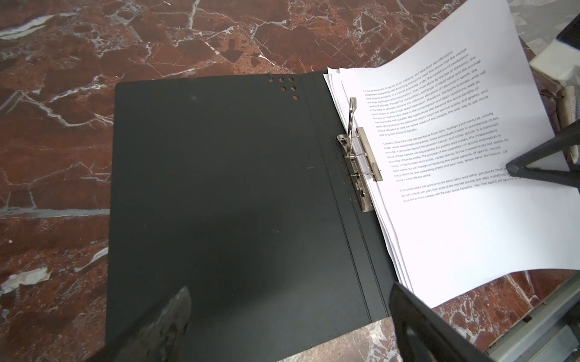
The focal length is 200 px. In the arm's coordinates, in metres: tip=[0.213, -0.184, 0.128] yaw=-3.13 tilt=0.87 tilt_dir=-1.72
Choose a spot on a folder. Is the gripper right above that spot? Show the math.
Folder: pixel (220, 188)
Where the gripper would land: (265, 282)
Gap right in the image ≈ -0.053 m
Gap up in the image ≈ 0.090 m
Image right, in the arm's axes = (cos(yaw), sin(yaw)) = (cos(-3.13), sin(-3.13)) = (-1.000, -0.012)
Image up, in the arm's axes = (-sin(yaw), cos(yaw)) = (0.012, -1.000)
Move = gap right × image right + gap up × image up = -0.053 × (-1.000, -0.012) + 0.090 × (0.012, -1.000) = (0.054, -0.089) m
Goal = tip + move = (0.213, -0.184) + (0.054, -0.089) = (0.267, -0.273) m
Distance to move = √(0.054² + (-0.089)²) = 0.104 m
Lined up (within 0.02 m)? 0.104 ≥ 0.02, so no
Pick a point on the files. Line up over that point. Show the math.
Files: pixel (470, 226)
Where the gripper would land: (265, 282)
Gap right in the image ≈ 0.258 m
Gap up in the image ≈ 0.057 m
Image right, in the arm's axes = (cos(yaw), sin(yaw)) = (cos(-3.13), sin(-3.13)) = (-1.000, -0.012)
Image up, in the arm's axes = (-sin(yaw), cos(yaw)) = (0.012, -1.000)
Move = gap right × image right + gap up × image up = 0.258 × (-1.000, -0.012) + 0.057 × (0.012, -1.000) = (-0.257, -0.060) m
Goal = tip + move = (0.213, -0.184) + (-0.257, -0.060) = (-0.044, -0.244) m
Distance to move = √((-0.257)² + (-0.060)²) = 0.264 m
Lined up already (within 0.02 m)? 0.264 ≥ 0.02, so no
